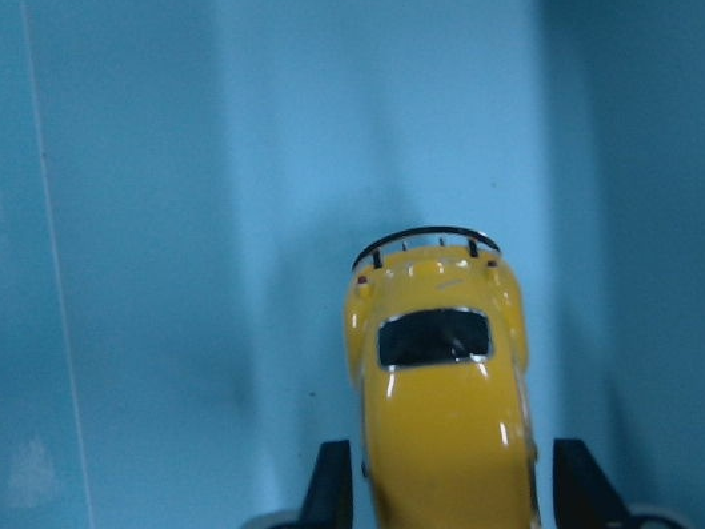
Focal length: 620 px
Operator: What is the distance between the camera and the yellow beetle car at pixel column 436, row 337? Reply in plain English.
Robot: Around 139 millimeters.
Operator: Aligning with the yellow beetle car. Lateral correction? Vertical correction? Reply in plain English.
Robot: Move 5 millimeters to the left and 40 millimeters up to align with the yellow beetle car.
